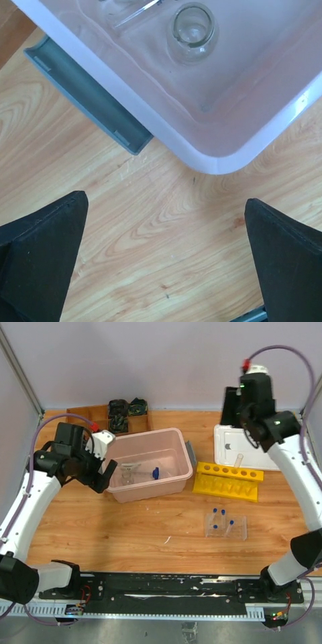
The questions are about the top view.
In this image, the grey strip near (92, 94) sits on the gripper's left.
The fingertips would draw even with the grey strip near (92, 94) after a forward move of 8.2 centimeters.
